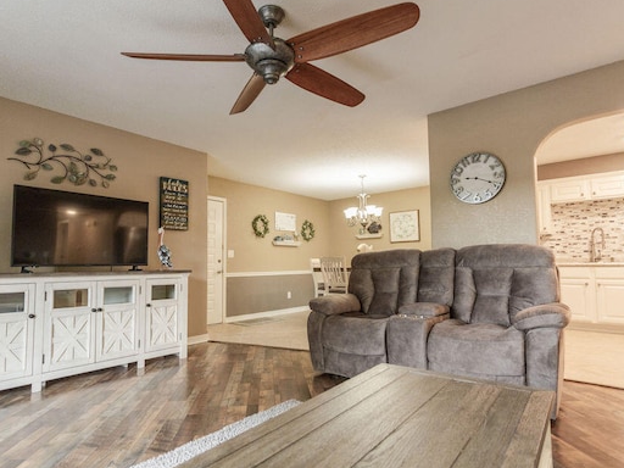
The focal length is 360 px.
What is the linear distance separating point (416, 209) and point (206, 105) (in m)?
5.10

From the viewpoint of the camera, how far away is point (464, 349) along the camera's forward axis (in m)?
2.41

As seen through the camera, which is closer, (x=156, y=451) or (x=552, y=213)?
(x=156, y=451)

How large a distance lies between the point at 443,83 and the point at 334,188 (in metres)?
4.15

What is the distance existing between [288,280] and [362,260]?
3.82 m

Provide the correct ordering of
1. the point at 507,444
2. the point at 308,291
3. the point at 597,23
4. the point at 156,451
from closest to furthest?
the point at 507,444
the point at 156,451
the point at 597,23
the point at 308,291

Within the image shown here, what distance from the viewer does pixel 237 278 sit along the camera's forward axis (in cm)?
624

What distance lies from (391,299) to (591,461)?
1775mm

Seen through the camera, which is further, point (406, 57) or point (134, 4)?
point (406, 57)

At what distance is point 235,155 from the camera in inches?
193

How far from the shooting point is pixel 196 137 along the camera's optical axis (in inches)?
165

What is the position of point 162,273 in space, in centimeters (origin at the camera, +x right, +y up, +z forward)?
(-152, -41, 359)

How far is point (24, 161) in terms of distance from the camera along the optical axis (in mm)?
3202

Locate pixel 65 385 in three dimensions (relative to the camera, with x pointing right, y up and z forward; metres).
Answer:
(-2.03, -1.25, 2.85)

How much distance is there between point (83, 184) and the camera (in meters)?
3.56

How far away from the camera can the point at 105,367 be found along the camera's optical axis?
125 inches

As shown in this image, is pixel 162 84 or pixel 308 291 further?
pixel 308 291

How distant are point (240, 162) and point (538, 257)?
12.9 feet

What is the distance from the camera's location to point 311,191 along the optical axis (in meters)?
7.51

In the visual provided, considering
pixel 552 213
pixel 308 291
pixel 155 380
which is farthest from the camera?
pixel 308 291

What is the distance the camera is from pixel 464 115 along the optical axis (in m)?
3.56

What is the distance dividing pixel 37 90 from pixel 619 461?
4.63 meters

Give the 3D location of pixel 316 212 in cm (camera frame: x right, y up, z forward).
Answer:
(9, 48, 819)
